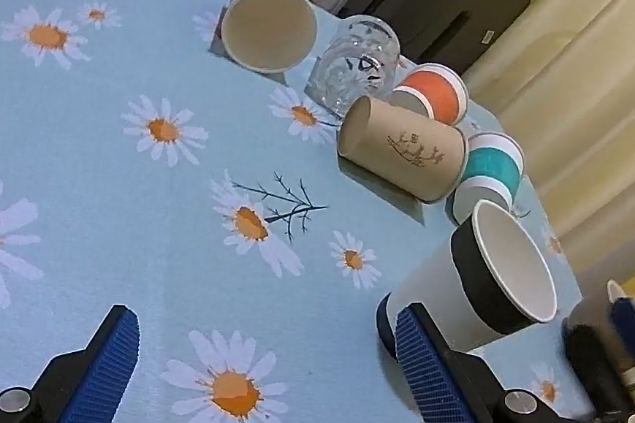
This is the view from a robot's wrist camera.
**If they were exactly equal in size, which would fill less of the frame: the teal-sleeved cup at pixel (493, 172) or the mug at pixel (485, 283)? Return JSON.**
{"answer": "the teal-sleeved cup"}

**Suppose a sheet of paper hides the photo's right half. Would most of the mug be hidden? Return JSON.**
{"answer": "yes"}

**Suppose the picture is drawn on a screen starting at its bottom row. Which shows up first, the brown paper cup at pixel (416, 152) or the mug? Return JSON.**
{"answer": "the mug"}

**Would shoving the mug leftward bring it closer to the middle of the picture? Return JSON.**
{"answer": "yes"}

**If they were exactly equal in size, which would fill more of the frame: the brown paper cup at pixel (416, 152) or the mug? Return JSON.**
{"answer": "the mug"}

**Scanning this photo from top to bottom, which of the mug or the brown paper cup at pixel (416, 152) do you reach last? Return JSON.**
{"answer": "the mug"}

